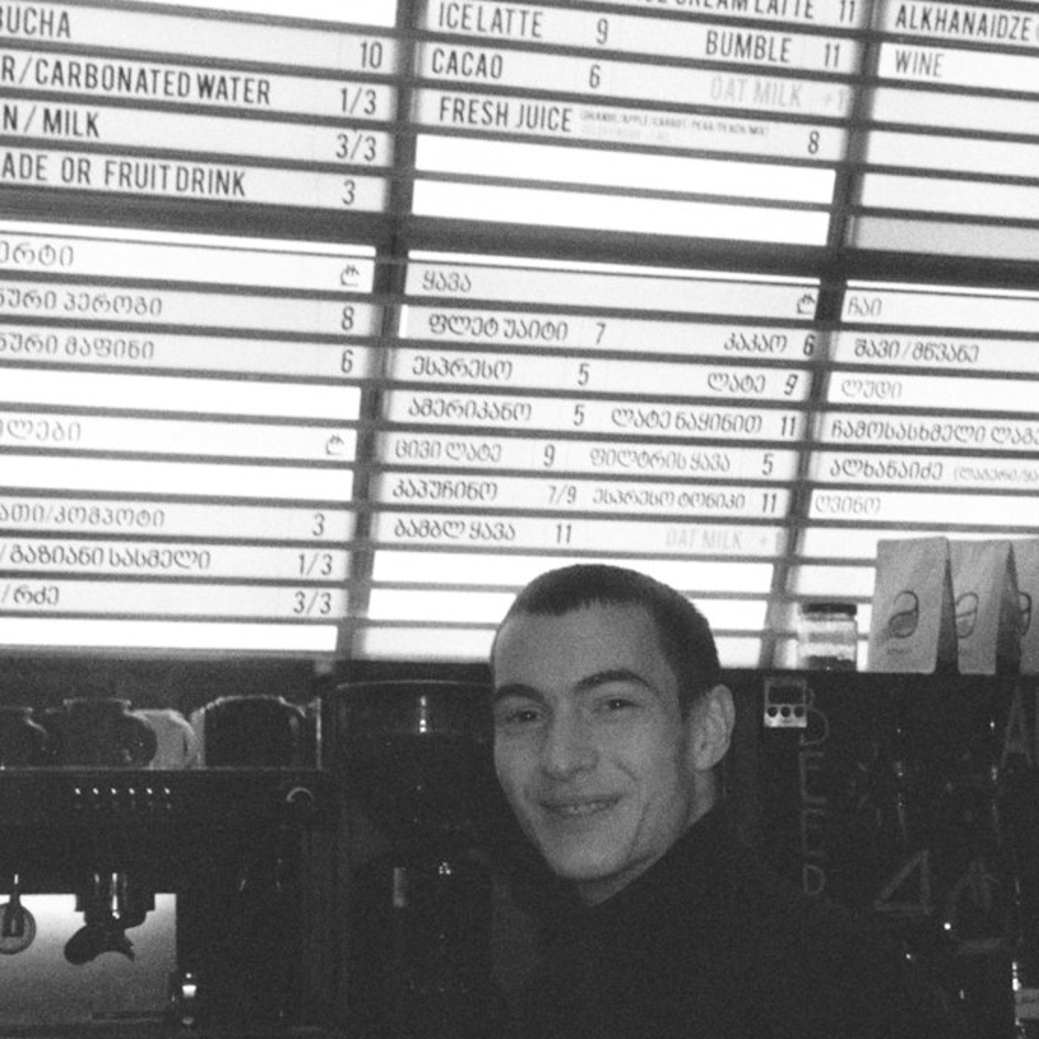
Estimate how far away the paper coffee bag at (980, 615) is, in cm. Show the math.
Edges: (979, 538), (984, 676)
Real span: about 27.0 cm
Span in the image = sqrt((984 - 979)^2 + (676 - 538)^2) = 138 px
Focal length: about 2210 px
Distance = focal length * real span / span in the image = 2210 * 27.0 / 138 = 432.4 cm
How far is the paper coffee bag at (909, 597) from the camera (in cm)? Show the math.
Edges: (917, 537), (904, 674)
Real span: about 26.8 cm
Span in the image = sqrt((917 - 904)^2 + (674 - 537)^2) = 138 px
Distance = focal length * real span / span in the image = 2210 * 26.8 / 138 = 429.2 cm
